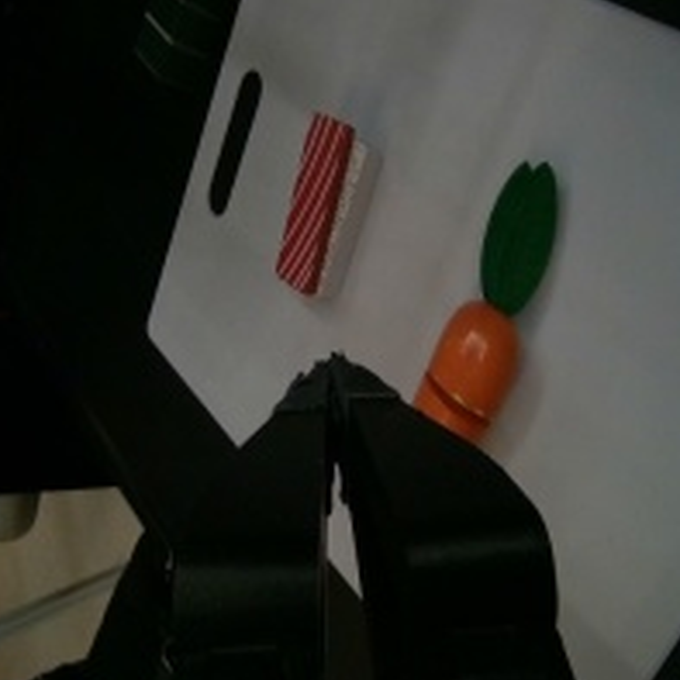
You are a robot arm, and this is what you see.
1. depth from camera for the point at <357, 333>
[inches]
13.4
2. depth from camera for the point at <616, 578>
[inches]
10.5
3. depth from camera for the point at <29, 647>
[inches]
73.0
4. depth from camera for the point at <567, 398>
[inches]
10.9
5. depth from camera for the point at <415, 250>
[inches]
12.6
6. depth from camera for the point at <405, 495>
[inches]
3.3
